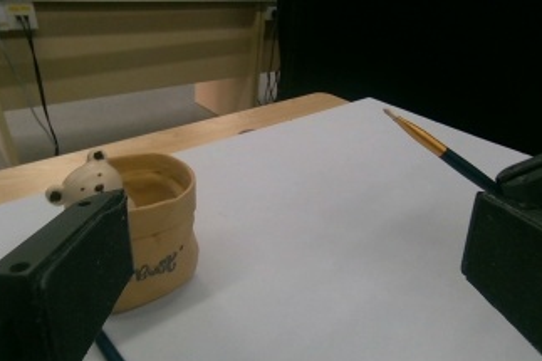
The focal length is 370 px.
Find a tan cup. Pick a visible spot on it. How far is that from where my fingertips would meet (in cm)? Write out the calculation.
Where the fingertips would meet: pixel (292, 207), depth ≈ 11.2 cm
Tan cup: pixel (156, 177), depth ≈ 25.4 cm
Ahead = object depth - fingertip depth = 25.4 - 11.2 = 14.2 cm
Right of the fingertips ≈ -8.2 cm
Down from the fingertips ≈ -1.9 cm
Distance = √(ahead² + right² + down²) = √(14.2² + (-8.2)² + (-1.9)²) = 16.5 cm
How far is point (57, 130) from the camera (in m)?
1.980
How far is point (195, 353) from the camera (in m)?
0.213
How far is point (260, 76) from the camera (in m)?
1.957
